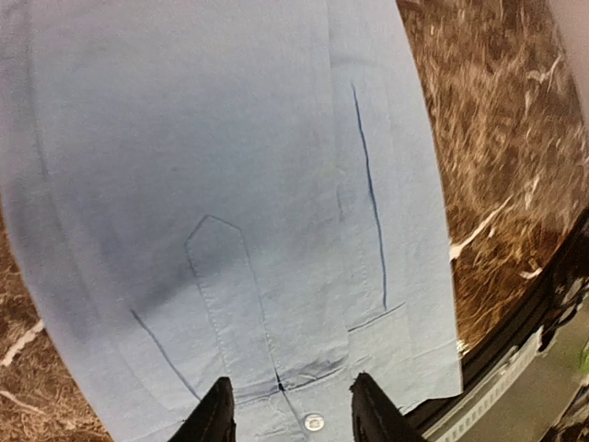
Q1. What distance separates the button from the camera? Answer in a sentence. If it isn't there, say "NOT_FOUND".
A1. The button appears at a camera distance of 18.4 centimeters.

